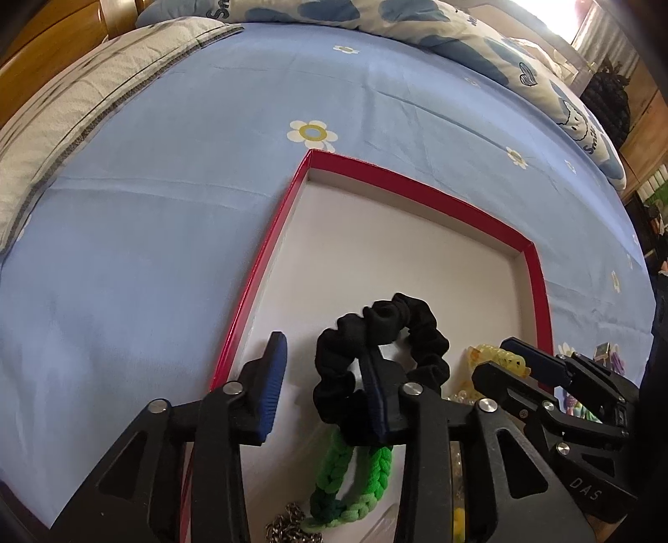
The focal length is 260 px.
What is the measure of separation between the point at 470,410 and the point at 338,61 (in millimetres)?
449

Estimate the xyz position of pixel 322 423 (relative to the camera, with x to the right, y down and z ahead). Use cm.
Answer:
(0.0, 7.6, 11.6)

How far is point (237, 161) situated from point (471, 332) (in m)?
0.215

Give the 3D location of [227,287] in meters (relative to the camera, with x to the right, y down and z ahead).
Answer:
(-0.054, 0.007, 0.139)

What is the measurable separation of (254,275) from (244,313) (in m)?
0.019

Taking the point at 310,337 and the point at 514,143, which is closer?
the point at 310,337

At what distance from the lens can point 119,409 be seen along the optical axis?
0.314 feet

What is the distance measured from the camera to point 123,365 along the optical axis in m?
0.108

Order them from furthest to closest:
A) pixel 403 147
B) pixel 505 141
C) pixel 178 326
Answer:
pixel 505 141 → pixel 403 147 → pixel 178 326

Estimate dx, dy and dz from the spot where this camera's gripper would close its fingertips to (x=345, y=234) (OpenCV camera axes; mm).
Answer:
(15, -62, 38)

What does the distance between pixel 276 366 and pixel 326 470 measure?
56 mm

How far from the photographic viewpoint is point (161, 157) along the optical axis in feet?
0.573

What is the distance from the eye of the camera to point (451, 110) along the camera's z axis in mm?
294

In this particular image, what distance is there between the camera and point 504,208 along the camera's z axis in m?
0.220

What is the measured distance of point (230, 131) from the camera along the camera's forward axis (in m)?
0.198

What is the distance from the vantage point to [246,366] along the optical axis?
0.095 meters

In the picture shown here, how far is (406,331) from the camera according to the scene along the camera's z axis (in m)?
0.145

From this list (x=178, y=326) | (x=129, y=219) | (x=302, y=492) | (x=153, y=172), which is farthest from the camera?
(x=153, y=172)

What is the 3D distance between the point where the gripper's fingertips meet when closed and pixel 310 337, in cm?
0.8

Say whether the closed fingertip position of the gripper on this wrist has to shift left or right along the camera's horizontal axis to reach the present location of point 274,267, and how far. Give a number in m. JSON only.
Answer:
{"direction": "left", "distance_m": 0.028}

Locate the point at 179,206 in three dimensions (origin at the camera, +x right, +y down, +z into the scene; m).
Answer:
(-0.101, -0.049, 0.158)

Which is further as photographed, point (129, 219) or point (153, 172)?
point (153, 172)

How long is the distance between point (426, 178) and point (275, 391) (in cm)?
21.3

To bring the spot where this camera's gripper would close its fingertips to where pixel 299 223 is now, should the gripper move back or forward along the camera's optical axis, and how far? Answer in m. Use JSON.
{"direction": "forward", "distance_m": 0.036}

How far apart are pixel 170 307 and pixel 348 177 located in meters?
0.148

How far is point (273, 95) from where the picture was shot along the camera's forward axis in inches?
9.13
